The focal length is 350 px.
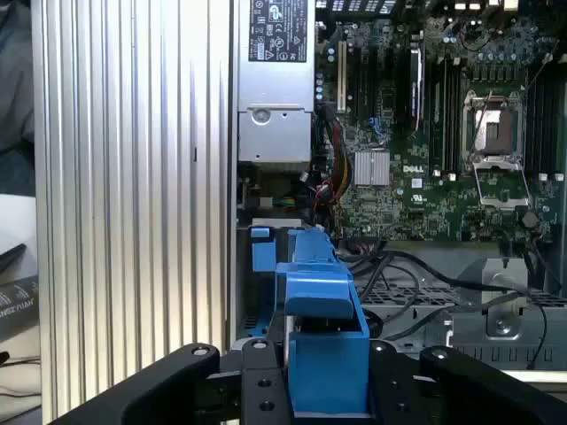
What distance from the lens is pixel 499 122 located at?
0.436 meters

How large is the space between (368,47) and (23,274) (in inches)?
25.73

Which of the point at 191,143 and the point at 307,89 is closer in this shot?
the point at 307,89

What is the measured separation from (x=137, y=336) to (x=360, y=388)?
0.473 metres

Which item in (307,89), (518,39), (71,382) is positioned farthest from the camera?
(71,382)

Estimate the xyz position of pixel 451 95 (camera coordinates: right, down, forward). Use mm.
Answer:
(207, -149, 430)

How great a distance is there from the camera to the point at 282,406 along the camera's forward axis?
7.5 centimetres

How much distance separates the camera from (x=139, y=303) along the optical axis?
18.97 inches

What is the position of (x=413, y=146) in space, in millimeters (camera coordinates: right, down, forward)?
(164, -87, 442)

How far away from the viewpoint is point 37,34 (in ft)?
1.542

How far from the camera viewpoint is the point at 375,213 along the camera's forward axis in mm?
446

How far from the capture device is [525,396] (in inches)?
3.13

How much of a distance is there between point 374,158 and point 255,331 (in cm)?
25.2

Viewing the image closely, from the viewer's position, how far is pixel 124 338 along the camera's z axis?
48.5cm

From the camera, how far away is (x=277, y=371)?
9.0 cm

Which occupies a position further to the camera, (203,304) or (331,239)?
(203,304)

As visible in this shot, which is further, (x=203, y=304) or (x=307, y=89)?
(x=203, y=304)

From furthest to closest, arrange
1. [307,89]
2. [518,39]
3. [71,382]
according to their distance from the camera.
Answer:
[71,382]
[518,39]
[307,89]

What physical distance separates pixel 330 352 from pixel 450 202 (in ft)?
1.341

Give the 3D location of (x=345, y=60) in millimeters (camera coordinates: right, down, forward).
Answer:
(75, -191, 429)

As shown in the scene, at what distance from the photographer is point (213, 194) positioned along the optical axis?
0.478 meters

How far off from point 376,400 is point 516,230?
1.493 ft

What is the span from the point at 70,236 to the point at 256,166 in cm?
31.3
